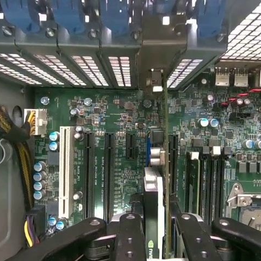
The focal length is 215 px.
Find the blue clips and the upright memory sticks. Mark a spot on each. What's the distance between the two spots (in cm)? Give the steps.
Blue clips: at (71, 13), depth ~ 8.7 cm
Upright memory sticks: at (193, 180), depth ~ 19.6 cm
Gap across the image ~ 12.0 cm
Depth gap = 19.6 - 8.7 = 10.9 cm
Total distance = sqrt(gap across the image**2 + depth gap**2) = sqrt(12.0**2 + 10.9**2) = 16.2 cm
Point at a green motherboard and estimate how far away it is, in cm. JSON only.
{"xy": [114, 113], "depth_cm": 21.0}
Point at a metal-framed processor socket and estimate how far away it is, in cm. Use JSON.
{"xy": [255, 204], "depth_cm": 21.3}
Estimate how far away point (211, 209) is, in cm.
21.2
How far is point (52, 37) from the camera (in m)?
0.101
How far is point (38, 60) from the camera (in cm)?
12.3
